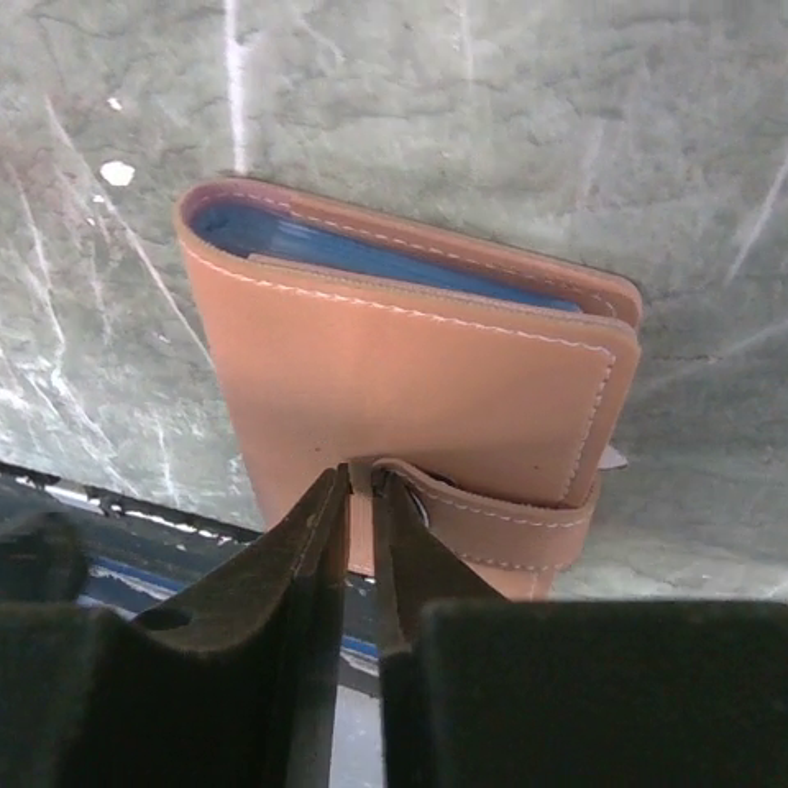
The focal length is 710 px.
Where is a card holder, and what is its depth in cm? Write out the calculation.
Location: (453, 384)
Opposite edges: (208, 340), (604, 446)
Size in the image = sqrt((604 - 208)^2 + (446 - 340)^2) = 410 px
Real size: about 6.9 cm
Distance = focal length * real size / size in the image = 710 * 6.9 / 410 = 11.9 cm
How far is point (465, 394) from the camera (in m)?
0.112
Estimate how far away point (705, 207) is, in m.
0.093
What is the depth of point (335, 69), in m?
0.099
